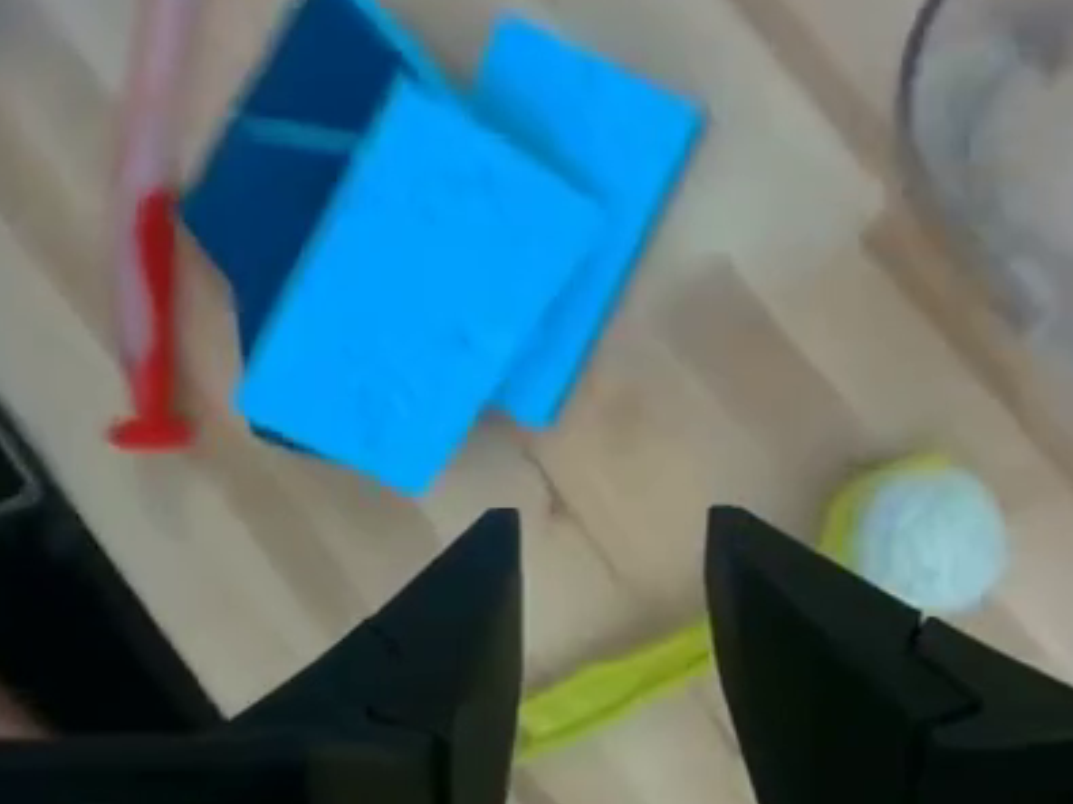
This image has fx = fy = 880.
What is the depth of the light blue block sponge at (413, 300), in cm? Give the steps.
Real size: about 10.3 cm
Edges: (322, 456), (507, 142)
Apparent size = sqrt((507 - 322)^2 + (456 - 142)^2) = 364 px
Distance from the camera = focal length * real size / apparent size = 880 * 10.3 / 364 = 24.9 cm
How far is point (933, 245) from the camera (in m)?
0.23
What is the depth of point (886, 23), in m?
0.22
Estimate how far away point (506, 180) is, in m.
0.23
